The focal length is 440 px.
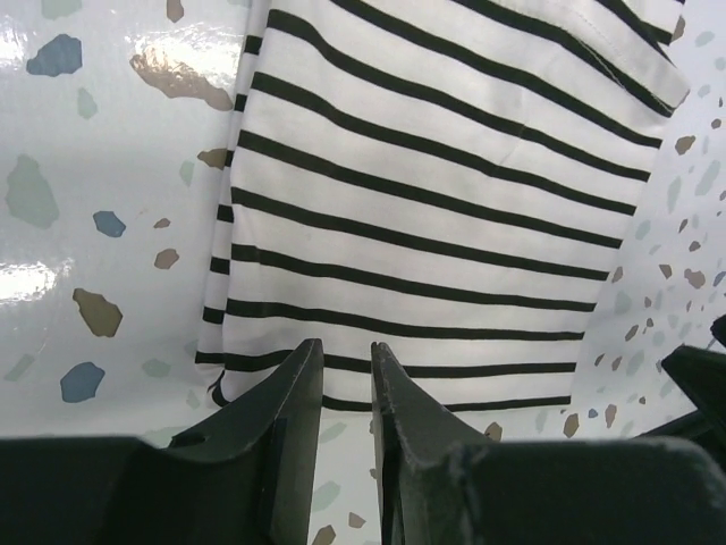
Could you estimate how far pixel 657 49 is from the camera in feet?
0.729

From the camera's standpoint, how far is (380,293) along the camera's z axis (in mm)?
190

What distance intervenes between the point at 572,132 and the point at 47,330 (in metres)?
0.233

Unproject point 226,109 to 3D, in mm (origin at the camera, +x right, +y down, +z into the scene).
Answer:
(-49, -56, 149)

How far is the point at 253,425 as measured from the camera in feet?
0.261

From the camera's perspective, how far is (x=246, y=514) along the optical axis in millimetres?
56

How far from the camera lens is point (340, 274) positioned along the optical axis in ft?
0.591

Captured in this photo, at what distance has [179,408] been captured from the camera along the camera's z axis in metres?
0.170

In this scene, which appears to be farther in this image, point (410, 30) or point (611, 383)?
point (611, 383)

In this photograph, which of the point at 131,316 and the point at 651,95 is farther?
the point at 651,95

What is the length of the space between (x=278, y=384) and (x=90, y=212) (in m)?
0.090

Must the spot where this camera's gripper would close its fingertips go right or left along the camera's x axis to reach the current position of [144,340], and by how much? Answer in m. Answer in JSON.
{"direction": "left", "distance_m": 0.073}

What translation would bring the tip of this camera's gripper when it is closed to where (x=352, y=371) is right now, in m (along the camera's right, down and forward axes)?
(0.000, 0.017, 0.045)

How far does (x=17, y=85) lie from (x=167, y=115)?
39 millimetres

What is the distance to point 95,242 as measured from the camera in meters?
0.142

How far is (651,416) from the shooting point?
0.337m

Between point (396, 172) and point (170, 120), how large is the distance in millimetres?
84

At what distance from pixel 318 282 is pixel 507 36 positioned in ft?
0.431

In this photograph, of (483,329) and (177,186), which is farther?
(483,329)

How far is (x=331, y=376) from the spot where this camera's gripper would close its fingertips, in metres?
0.046

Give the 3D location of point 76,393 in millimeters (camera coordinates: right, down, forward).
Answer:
(-102, 41, 152)

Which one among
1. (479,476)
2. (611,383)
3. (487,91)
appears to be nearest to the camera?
(479,476)

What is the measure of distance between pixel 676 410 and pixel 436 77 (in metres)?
0.339

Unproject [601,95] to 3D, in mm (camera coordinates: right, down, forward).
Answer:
(115, -89, 217)

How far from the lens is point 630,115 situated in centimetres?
22.8

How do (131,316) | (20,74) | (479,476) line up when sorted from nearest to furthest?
1. (479,476)
2. (20,74)
3. (131,316)

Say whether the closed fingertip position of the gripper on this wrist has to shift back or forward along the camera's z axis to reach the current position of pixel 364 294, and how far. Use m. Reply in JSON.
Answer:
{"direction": "forward", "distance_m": 0.039}
